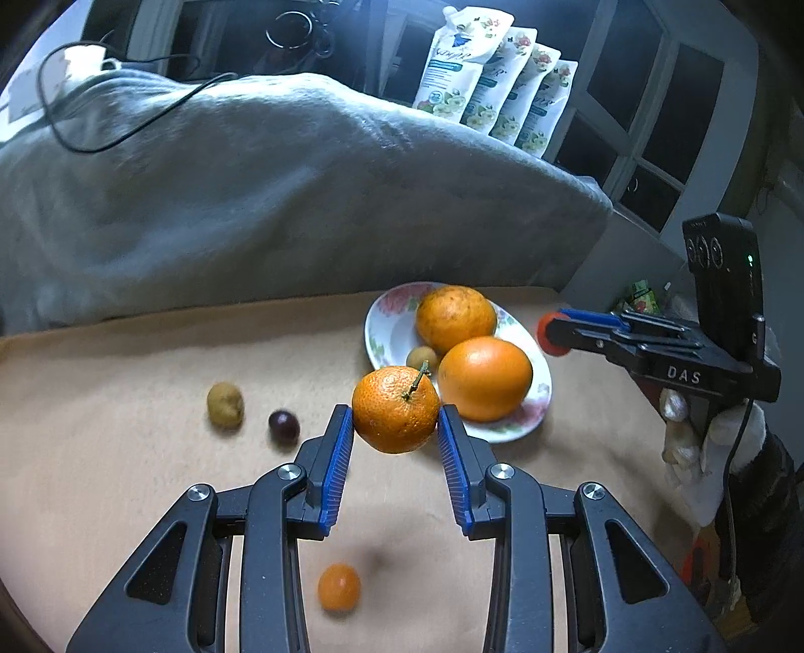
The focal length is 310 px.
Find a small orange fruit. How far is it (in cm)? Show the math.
Pixel: (450, 316)
Endpoints: (416, 329), (489, 302)
Apparent size = sqrt((489 - 416)^2 + (329 - 302)^2) = 78 px
Physical size ≈ 6.8 cm
Distance from the camera = focal length * physical size / apparent size = 310 * 6.8 / 78 = 27.0 cm
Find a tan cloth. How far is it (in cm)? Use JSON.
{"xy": [291, 352], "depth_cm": 24.2}
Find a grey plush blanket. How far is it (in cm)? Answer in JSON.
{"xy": [300, 184], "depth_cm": 18.8}
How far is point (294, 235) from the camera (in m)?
0.21
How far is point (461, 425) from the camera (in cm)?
10.6
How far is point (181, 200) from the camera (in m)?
0.16
